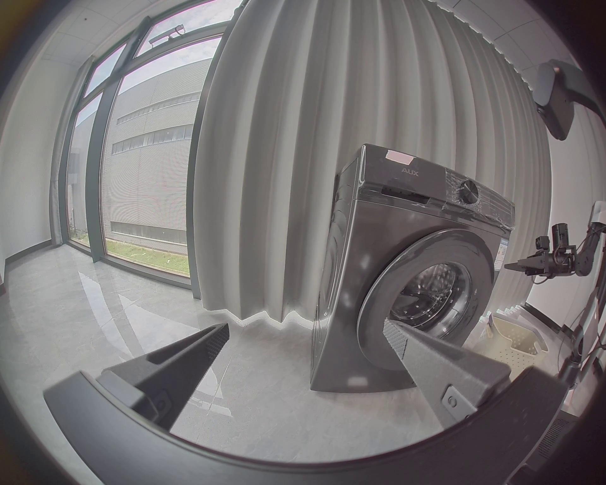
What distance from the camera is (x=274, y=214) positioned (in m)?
0.741

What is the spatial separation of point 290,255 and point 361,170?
0.542 metres

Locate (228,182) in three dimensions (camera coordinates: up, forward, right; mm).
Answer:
(276, 693, -336)

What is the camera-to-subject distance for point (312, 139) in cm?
65.7

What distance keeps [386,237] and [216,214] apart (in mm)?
736

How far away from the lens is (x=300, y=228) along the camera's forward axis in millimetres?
763

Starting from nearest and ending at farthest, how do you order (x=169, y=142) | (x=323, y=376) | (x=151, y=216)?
1. (x=323, y=376)
2. (x=169, y=142)
3. (x=151, y=216)

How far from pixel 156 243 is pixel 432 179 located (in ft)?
5.605

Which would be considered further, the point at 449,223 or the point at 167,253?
the point at 167,253

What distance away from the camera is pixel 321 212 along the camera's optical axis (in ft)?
2.380

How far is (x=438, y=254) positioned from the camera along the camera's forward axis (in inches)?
13.39

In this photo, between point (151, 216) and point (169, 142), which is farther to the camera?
point (151, 216)

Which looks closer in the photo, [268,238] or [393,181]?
[393,181]

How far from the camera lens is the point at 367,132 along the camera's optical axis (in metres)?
0.656

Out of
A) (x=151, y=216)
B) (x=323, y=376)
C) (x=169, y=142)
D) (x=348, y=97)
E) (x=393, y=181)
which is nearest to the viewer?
(x=393, y=181)

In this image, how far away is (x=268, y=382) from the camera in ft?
1.758

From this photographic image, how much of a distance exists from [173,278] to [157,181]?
2.453 ft

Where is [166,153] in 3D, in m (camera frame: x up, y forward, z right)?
(0.623, 0.855, -0.947)

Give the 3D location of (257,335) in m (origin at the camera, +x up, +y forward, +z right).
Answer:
(-0.496, 0.784, -0.237)

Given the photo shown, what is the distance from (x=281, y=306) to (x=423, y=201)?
31.38 inches

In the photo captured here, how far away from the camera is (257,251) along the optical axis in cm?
78.8

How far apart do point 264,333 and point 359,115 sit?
3.942 feet

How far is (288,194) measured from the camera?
68.6cm
